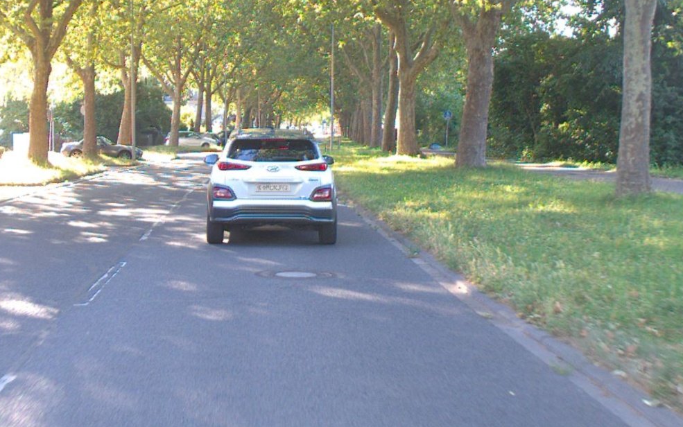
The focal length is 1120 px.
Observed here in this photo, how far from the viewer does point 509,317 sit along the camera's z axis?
32.5ft

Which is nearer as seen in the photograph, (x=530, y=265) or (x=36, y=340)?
(x=36, y=340)

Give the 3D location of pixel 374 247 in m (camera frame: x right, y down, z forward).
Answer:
(0.45, 0.43, 15.29)

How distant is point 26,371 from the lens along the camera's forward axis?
711 centimetres

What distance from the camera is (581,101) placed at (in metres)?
45.0

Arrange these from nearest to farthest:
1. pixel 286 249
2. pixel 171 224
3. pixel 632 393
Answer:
pixel 632 393, pixel 286 249, pixel 171 224

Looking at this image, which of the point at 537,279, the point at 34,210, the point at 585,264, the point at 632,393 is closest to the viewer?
the point at 632,393

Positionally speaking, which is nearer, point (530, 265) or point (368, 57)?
point (530, 265)

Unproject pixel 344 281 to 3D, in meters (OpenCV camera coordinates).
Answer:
(0.02, 0.68, 11.77)

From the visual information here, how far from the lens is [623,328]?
8.30 metres

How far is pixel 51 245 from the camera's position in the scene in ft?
49.4

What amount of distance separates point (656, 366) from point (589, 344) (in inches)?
37.0

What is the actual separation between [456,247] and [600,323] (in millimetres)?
4299

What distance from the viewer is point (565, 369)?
7.54 metres

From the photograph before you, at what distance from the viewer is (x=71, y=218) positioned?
774 inches

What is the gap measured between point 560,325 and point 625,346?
1058 millimetres

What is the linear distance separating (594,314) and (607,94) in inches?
1439

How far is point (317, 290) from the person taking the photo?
36.3ft

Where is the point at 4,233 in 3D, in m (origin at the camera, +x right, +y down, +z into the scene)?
(-5.08, 0.29, 16.67)

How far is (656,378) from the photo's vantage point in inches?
273

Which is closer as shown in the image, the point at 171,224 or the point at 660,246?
the point at 660,246

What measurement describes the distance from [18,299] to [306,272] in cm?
338

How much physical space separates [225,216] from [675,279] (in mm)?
6433
